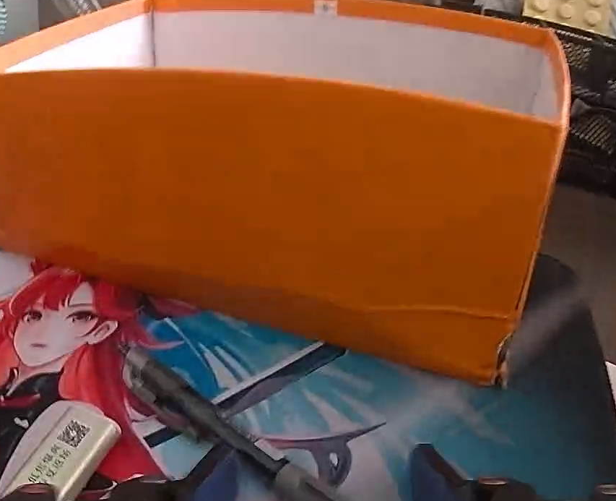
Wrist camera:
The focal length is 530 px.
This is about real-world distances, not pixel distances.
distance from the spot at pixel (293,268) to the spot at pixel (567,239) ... 18.5 centimeters.
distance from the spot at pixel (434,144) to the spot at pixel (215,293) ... 11.1 centimeters.
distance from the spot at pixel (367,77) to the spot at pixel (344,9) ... 4.9 centimeters.
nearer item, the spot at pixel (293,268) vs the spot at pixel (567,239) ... The spot at pixel (293,268).
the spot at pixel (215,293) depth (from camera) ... 21.9 centimeters.
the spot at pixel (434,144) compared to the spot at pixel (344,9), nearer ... The spot at pixel (434,144).
